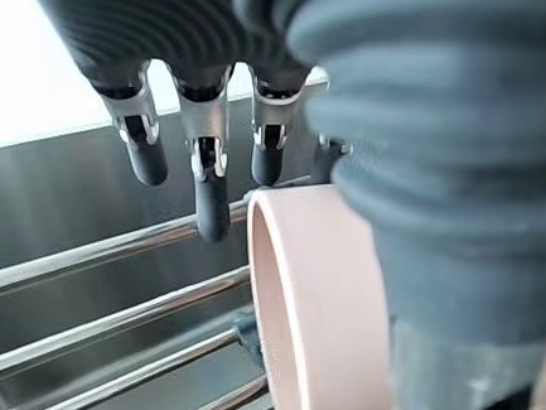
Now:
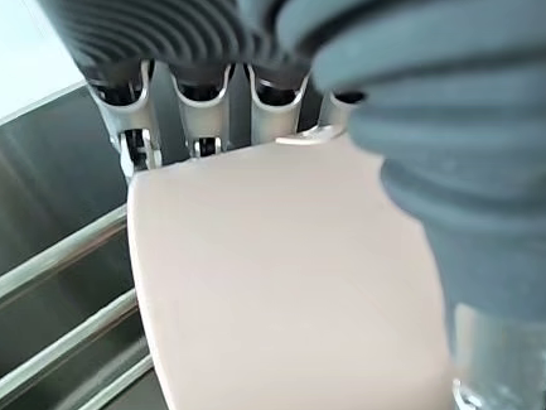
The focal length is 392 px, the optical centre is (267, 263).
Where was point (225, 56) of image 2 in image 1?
on the gripper
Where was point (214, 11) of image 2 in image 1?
on the gripper
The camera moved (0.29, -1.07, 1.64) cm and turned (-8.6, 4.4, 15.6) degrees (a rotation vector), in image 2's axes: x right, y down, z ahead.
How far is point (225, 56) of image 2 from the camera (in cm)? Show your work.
Same point in image 1: it moves with the camera, so can't triangulate
Depth ≈ 8.2 cm
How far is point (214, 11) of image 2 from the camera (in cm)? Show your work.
Same point in image 1: it moves with the camera, so can't triangulate
Depth ≈ 6.9 cm
